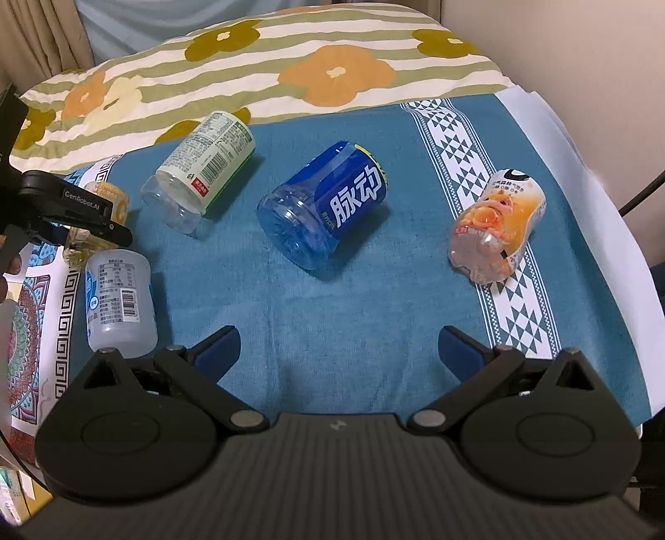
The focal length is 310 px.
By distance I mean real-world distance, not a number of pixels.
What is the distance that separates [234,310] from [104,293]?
0.349 feet

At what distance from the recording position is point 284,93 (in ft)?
2.124

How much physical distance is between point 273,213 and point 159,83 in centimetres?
84.7

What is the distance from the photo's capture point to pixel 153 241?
0.875ft

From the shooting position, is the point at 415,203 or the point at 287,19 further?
the point at 287,19

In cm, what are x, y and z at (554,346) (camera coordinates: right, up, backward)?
(18.5, -7.7, -20.7)

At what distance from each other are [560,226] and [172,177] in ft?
1.209

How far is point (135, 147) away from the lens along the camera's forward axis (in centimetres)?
61.1

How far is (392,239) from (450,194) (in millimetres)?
78

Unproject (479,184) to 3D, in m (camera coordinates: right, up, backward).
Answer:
(0.143, 0.071, -0.282)

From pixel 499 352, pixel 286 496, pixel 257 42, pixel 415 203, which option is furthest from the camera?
pixel 257 42

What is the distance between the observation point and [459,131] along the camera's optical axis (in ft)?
1.042

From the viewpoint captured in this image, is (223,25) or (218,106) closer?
(218,106)

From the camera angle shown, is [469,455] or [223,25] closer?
[469,455]

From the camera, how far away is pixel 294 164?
0.299 metres

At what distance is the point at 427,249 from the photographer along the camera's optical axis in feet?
0.827

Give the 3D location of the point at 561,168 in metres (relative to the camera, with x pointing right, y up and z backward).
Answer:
(0.243, 0.094, -0.261)

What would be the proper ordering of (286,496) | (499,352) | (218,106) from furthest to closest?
(218,106) → (499,352) → (286,496)

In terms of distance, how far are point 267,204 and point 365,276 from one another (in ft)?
0.310

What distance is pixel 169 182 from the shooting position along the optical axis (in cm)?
23.1

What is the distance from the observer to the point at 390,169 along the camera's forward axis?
0.292 m

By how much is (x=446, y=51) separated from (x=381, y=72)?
0.777ft

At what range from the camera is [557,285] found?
9.04 inches
